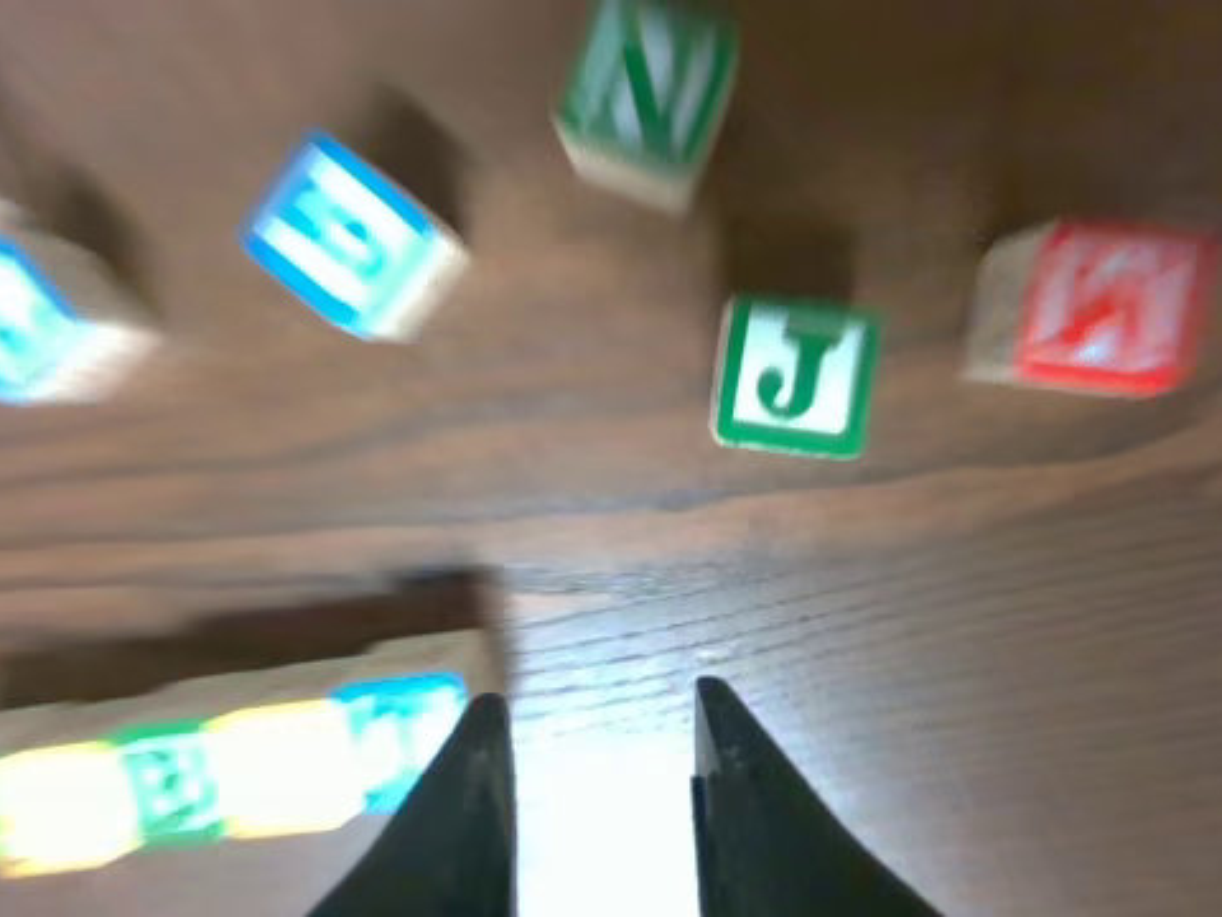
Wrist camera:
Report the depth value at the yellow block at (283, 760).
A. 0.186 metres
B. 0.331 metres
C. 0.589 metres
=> A.
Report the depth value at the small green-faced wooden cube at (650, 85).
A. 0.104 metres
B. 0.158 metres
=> B.
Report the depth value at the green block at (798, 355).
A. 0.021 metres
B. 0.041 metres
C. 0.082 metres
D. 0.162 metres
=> D.
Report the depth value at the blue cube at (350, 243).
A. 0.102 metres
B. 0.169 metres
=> B.
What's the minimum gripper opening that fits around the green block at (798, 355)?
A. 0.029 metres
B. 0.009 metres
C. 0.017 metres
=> A.
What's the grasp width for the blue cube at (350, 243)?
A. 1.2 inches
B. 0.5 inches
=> A.
